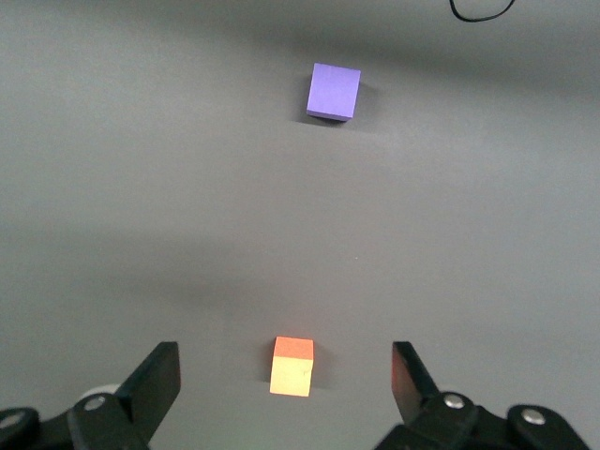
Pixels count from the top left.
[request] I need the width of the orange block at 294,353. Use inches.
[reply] About 2.3 in.
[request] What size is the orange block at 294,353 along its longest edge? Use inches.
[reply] 3.3 in.
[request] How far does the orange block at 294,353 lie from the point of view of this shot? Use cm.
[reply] The camera is 55.2 cm from the orange block at 294,353.
